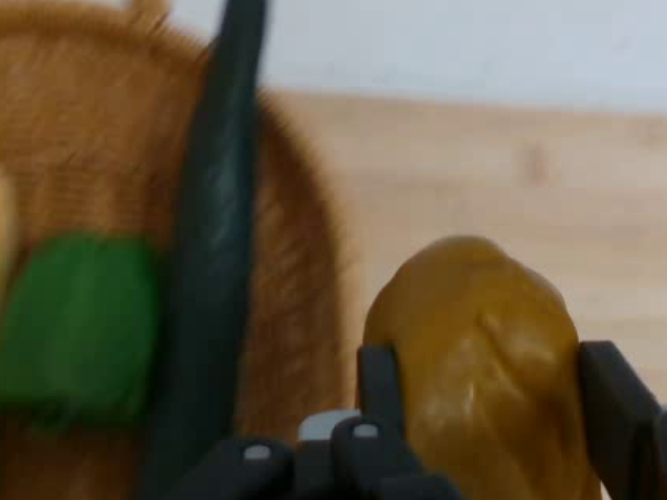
- Measure how far the surface at (125, 371) and the surface at (155, 414) are from each other.
- 20 millimeters
- How far from the camera would you say the surface at (215, 224) is?
- 378 millimeters
- Which is the closer of the two, the surface at (614, 444) or the surface at (155, 414)?
- The surface at (614, 444)
- How far is the surface at (450, 431) from the surface at (614, 444)?
- 30 millimeters
